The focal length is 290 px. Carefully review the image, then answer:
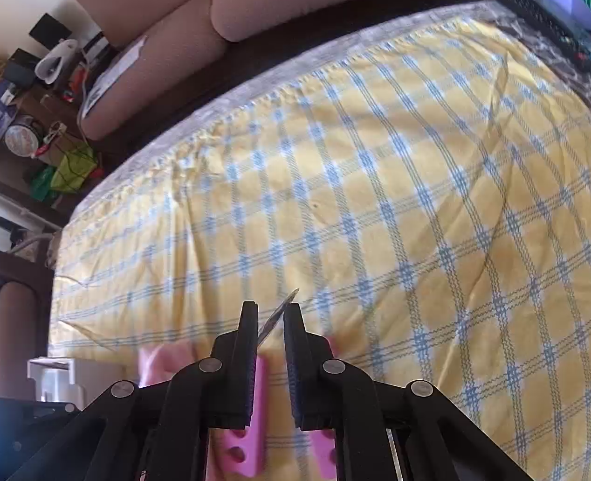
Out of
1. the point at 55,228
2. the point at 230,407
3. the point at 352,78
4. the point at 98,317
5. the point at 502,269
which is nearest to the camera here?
the point at 230,407

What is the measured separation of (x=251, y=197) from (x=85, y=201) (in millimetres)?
373

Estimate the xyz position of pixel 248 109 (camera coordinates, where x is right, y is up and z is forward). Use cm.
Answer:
(-5.0, 14.4, 29.1)

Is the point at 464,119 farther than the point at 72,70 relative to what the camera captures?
No

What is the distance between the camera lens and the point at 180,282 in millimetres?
238

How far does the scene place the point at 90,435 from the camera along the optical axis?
45mm

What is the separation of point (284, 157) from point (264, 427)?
0.212 m

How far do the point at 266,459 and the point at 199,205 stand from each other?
0.736 feet

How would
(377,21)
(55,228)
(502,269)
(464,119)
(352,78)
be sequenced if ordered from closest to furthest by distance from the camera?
(502,269)
(464,119)
(352,78)
(377,21)
(55,228)

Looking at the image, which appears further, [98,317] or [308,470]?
[98,317]

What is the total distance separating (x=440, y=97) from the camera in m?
0.199

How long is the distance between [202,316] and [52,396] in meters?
0.241

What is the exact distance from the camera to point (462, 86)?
193 mm

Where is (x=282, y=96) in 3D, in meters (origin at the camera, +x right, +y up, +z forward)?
(-0.011, 0.152, 0.276)

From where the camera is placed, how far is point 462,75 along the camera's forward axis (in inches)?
7.69

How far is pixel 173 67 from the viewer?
25.12 inches

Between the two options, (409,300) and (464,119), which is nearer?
(409,300)

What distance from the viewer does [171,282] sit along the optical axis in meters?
0.243

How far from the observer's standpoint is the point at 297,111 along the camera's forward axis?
0.257 meters

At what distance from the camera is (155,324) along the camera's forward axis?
0.233 meters

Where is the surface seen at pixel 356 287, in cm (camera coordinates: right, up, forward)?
(3.9, -3.0, 18.1)

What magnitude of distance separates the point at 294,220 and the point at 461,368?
0.156 metres

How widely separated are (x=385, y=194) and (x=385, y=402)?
0.151m
